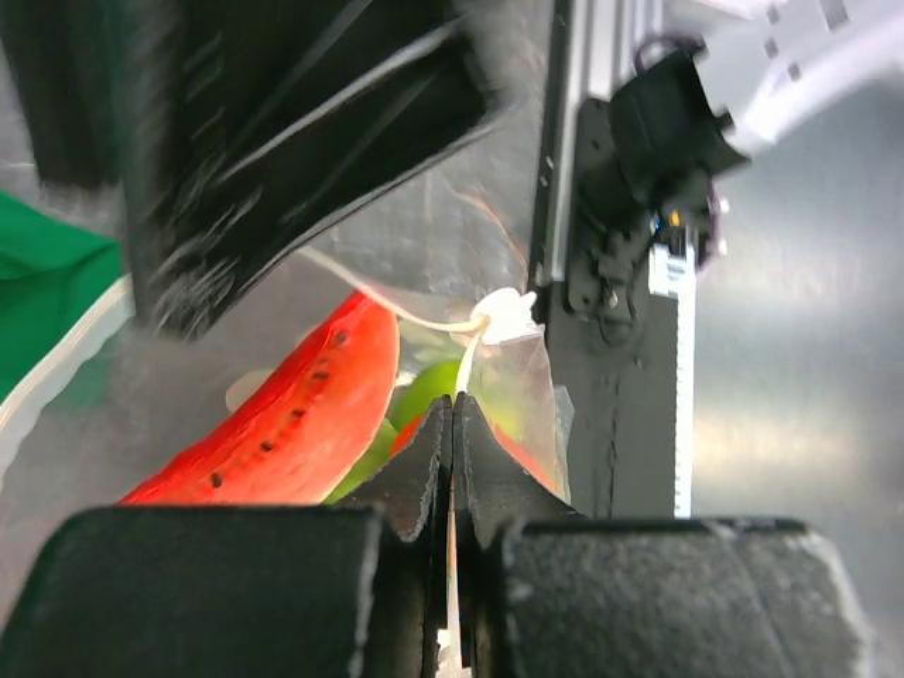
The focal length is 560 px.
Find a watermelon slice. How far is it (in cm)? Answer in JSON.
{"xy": [293, 441], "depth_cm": 21.2}
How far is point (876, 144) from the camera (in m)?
0.56
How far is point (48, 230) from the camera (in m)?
0.33
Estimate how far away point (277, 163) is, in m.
0.09
